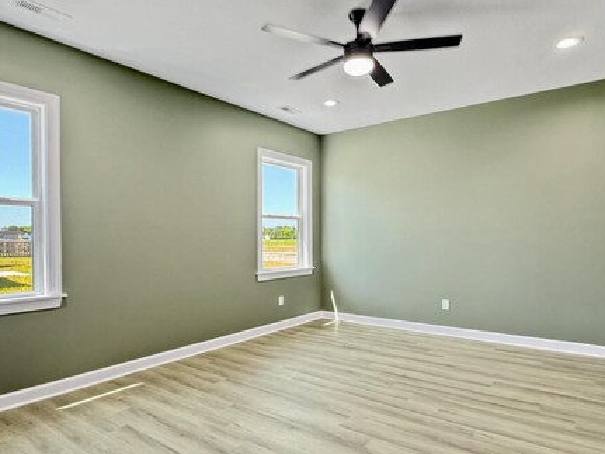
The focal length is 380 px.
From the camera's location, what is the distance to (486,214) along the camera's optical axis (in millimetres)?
4343

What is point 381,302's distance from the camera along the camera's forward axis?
5117mm

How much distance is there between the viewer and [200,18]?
110 inches

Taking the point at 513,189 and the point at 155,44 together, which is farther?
the point at 513,189

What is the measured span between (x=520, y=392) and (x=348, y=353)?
5.35 feet

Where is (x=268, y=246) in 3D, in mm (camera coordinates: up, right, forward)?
(-273, -421, 5056)

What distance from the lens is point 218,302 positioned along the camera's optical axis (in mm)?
4297

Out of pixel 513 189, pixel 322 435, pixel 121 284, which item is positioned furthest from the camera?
pixel 513 189

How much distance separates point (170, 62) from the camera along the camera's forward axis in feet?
11.5

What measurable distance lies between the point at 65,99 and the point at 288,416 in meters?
2.98

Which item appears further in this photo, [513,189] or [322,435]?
[513,189]

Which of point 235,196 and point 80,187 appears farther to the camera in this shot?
point 235,196

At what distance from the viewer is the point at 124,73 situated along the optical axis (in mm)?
3609

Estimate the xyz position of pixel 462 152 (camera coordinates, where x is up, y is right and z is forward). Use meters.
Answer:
(0.87, 1.92, 4.54)

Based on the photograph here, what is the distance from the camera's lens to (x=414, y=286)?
4.83 metres

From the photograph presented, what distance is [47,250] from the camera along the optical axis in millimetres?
3076

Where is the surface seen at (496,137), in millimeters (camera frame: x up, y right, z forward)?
(1005, 2207, 4305)

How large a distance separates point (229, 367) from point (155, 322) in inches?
33.0

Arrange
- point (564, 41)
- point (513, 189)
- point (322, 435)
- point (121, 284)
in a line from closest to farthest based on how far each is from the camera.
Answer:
point (322, 435) < point (564, 41) < point (121, 284) < point (513, 189)

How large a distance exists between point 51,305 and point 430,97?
13.3 feet

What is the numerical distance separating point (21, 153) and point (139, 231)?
103cm

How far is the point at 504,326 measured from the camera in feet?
13.7

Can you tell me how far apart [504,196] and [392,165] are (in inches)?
57.4
